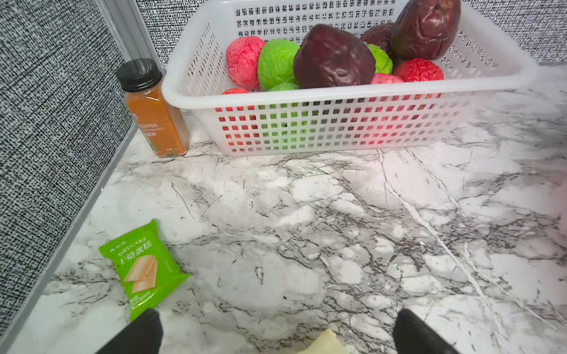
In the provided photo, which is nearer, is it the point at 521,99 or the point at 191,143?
the point at 191,143

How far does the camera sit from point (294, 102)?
0.210 meters

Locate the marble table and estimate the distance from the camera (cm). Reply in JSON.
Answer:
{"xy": [329, 226], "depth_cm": 25.0}

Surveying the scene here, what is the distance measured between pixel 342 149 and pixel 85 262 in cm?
30.5

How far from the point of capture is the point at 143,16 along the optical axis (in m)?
0.420

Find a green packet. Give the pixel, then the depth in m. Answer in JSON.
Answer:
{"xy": [142, 269], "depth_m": 0.207}

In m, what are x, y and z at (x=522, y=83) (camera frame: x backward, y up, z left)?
(-0.216, 0.075, -0.203)

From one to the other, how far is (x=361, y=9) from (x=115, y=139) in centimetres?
44.9

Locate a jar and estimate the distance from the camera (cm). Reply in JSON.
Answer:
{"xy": [153, 115], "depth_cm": 26.3}

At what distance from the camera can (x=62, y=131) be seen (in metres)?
0.308

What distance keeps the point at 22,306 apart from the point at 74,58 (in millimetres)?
302

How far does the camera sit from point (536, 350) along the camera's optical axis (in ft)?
0.607

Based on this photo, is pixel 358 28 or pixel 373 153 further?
pixel 358 28

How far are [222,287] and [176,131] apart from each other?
0.592ft

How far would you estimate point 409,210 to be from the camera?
26.0 centimetres

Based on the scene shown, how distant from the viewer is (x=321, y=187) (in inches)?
11.02

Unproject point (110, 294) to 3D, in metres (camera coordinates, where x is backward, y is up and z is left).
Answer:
(-0.210, -0.102, 0.160)

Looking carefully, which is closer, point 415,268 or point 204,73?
point 415,268

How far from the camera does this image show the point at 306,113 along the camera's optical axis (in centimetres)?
24.1

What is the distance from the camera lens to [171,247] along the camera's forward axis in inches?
9.34
